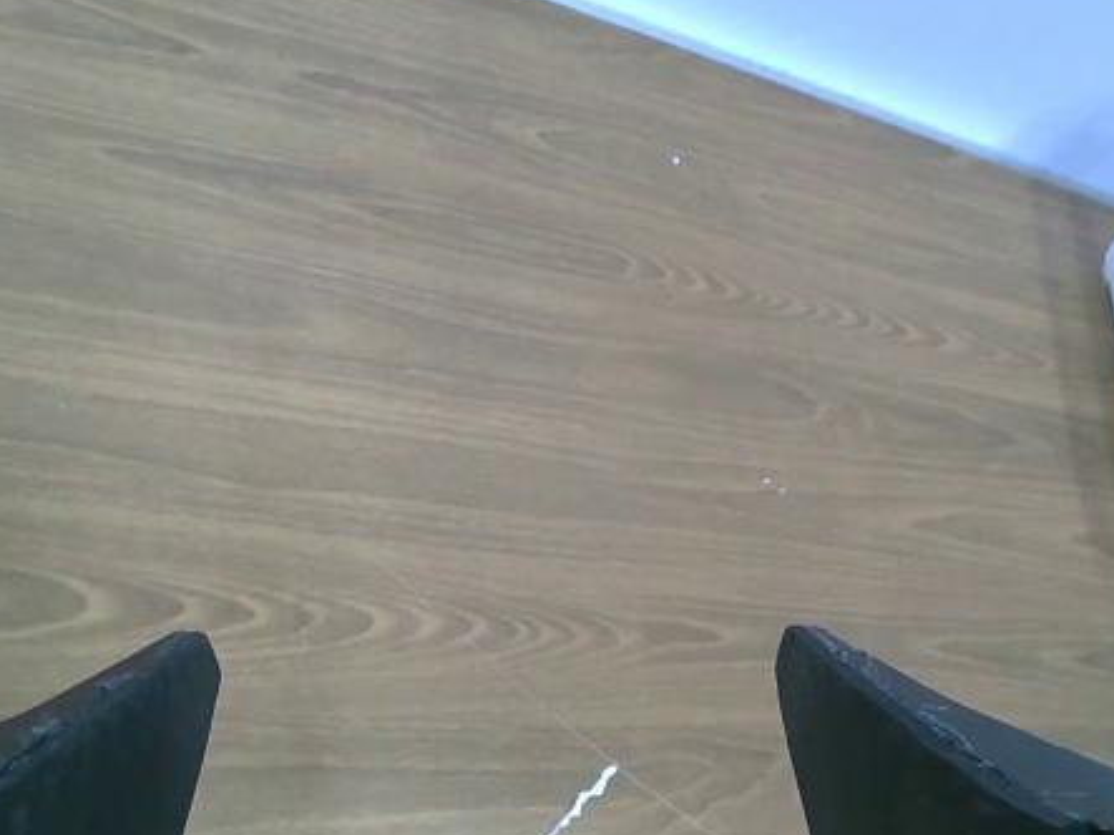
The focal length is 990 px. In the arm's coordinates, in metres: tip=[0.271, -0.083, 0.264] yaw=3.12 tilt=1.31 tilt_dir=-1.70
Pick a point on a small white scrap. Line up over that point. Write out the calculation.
Small white scrap: pixel (599, 790)
Going straight down, the gripper lands at: (237, 812)
Error right in the picture ≈ 0.155 m
Error up in the picture ≈ 0.015 m
Picture right, in the arm's axes = (cos(yaw), sin(yaw)) = (cos(3.12), sin(3.12)) = (-1.000, 0.022)
Picture up, in the arm's axes = (-sin(yaw), cos(yaw)) = (-0.022, -1.000)
Move = error right × picture right + error up × picture up = 0.155 × (-1.000, 0.022) + 0.015 × (-0.022, -1.000) = (-0.155, -0.012) m
New position = tip + move = (0.271, -0.083) + (-0.155, -0.012) = (0.116, -0.095) m
Length of the move = √((-0.155)² + (-0.012)²) = 0.155 m
Lined up before moving (within 0.02 m)? 0.155 ≥ 0.02, so no
